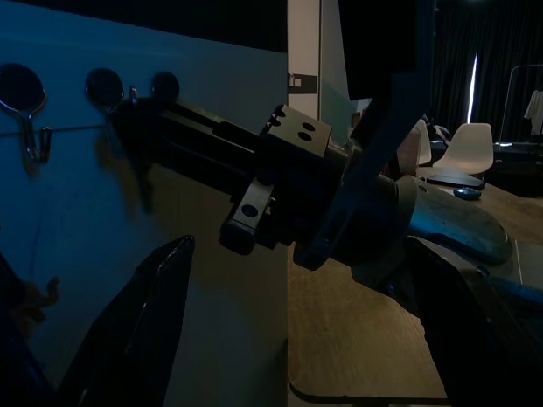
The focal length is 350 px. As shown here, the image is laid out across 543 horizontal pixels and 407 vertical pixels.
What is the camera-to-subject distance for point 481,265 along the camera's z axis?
0.498 feet

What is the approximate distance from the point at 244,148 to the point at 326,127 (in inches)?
1.51

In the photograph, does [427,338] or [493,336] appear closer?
[493,336]

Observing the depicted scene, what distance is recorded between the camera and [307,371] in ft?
1.15

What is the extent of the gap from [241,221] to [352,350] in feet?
1.05

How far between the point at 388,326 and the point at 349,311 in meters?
0.05

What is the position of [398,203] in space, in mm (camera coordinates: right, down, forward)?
(57, 0, 155)

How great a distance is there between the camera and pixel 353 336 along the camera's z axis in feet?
1.33

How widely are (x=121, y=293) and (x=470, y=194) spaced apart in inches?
40.14

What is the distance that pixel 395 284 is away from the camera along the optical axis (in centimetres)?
16.3

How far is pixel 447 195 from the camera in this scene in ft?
0.54

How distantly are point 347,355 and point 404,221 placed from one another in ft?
0.90

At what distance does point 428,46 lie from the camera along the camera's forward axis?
0.10m

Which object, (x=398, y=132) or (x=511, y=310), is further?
(x=398, y=132)

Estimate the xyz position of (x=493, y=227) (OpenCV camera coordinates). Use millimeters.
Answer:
(103, 11, 160)

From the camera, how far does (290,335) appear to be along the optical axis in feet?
1.32

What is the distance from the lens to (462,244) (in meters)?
0.15

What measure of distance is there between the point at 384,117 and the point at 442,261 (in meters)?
0.05

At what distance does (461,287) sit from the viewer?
79 mm

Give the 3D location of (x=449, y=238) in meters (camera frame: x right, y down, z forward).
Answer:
(0.077, 0.015, 0.150)

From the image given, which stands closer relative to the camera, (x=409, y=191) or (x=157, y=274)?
(x=157, y=274)

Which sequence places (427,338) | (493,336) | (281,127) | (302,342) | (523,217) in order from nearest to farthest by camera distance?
(493,336), (427,338), (281,127), (302,342), (523,217)

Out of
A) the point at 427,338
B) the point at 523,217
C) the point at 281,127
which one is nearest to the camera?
the point at 427,338
